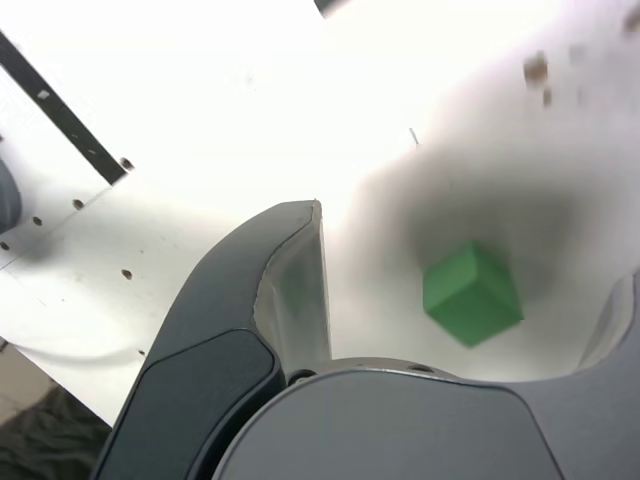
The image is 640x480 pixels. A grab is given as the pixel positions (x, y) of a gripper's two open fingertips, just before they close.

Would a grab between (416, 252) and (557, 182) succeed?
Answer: No

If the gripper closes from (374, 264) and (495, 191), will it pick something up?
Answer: No

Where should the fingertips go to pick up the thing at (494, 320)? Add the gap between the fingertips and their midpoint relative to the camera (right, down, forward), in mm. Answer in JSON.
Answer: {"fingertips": [[417, 313], [541, 258]], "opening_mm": 85, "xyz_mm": [100, 30, 248]}

